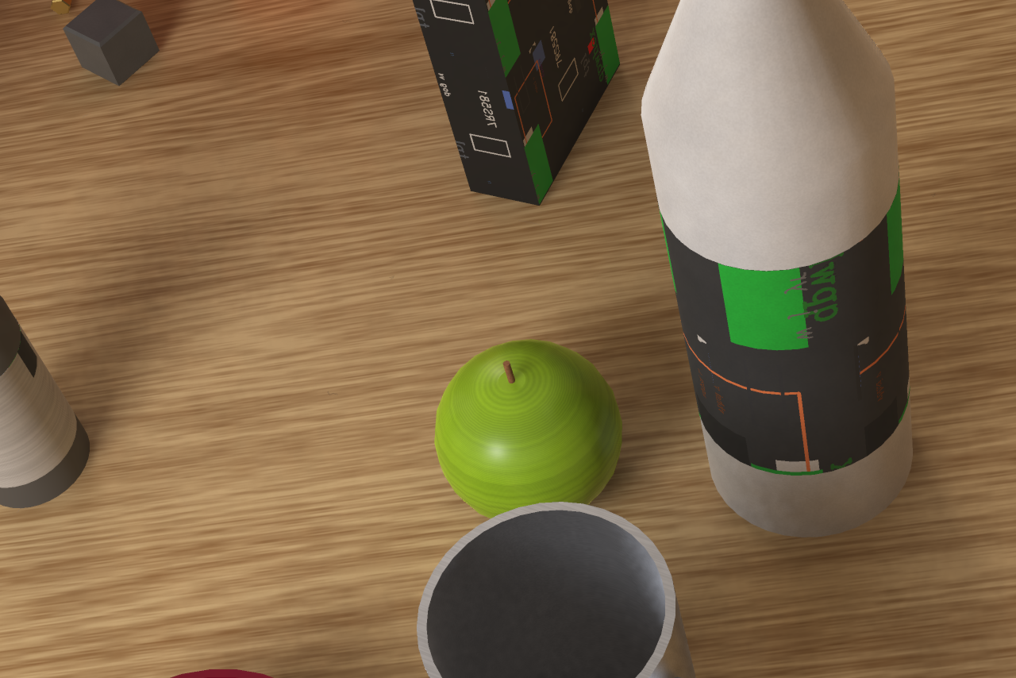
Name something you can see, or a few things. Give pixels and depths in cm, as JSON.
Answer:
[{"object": "cube", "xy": [111, 40], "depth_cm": 90.2}]

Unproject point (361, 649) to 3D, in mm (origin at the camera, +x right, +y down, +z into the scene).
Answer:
(-54, 114, 693)

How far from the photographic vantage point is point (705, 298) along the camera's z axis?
598 mm

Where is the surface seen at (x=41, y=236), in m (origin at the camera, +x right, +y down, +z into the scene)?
(-0.214, -0.047, 0.864)

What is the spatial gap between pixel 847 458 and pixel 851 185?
13.2 cm

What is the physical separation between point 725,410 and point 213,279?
27.7 centimetres

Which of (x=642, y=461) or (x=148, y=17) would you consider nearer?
(x=642, y=461)

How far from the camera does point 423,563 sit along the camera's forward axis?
2.333ft

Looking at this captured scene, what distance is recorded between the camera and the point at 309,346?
790mm

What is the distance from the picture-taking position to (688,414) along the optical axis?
730mm

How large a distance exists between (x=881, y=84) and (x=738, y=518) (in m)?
0.204

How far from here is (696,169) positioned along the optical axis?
0.550 meters

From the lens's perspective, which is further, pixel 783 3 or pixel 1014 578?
pixel 1014 578

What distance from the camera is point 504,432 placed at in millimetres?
667

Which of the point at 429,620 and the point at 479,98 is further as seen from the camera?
the point at 479,98

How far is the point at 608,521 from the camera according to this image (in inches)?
22.42

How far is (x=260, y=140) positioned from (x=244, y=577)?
23.9 cm

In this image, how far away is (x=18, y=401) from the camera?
2.379 feet
